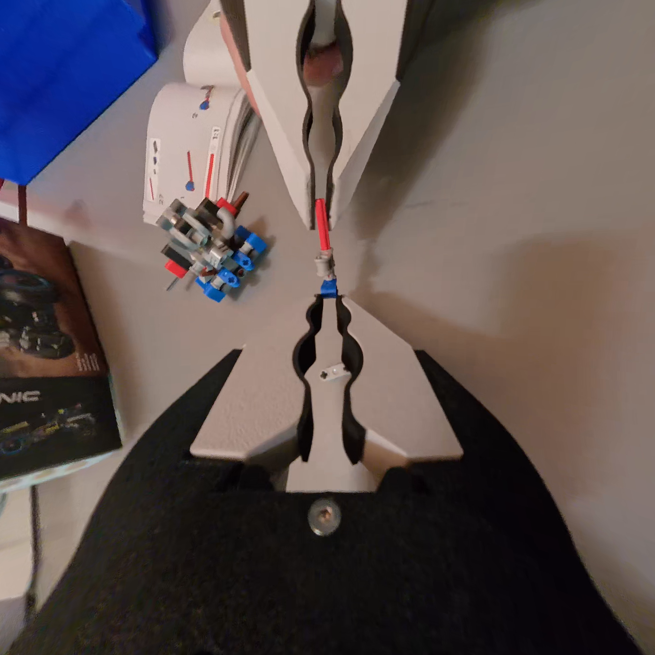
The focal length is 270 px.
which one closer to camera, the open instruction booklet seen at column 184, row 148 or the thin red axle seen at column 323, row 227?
The thin red axle.
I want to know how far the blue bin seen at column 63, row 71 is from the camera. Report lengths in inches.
10.9 inches.
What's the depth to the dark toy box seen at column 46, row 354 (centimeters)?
22.7 centimeters.
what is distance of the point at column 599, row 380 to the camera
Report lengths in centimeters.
13.0 centimeters.
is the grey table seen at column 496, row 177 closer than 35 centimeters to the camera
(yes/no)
Yes.
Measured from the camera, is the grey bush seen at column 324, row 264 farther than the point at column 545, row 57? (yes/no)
No.
